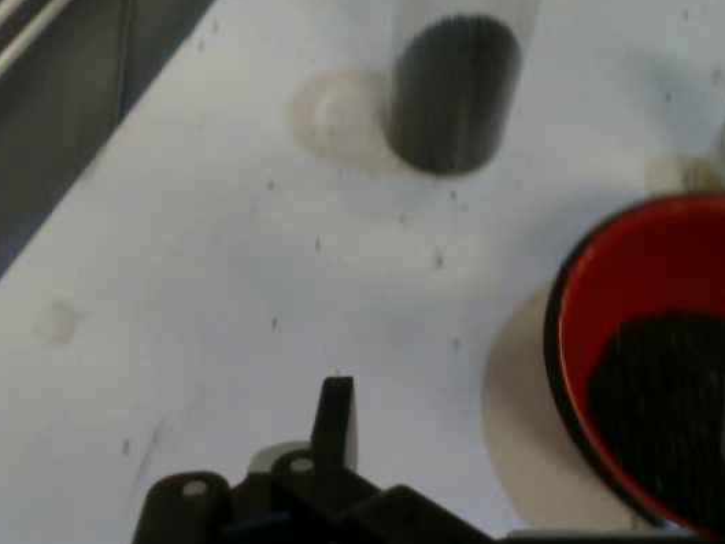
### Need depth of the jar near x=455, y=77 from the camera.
Roughly 37.1 cm

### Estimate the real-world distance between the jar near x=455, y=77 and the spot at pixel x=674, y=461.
Roughly 18.8 cm

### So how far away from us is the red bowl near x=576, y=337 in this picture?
Roughly 34.6 cm

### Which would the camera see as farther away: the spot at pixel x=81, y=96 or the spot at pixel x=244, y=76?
The spot at pixel x=81, y=96

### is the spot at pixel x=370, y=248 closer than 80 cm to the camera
Yep

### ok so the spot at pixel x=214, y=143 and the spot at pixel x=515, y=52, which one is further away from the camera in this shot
The spot at pixel x=214, y=143

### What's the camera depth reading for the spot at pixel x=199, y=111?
Roughly 45.0 cm

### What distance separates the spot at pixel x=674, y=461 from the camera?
Roughly 33.5 cm

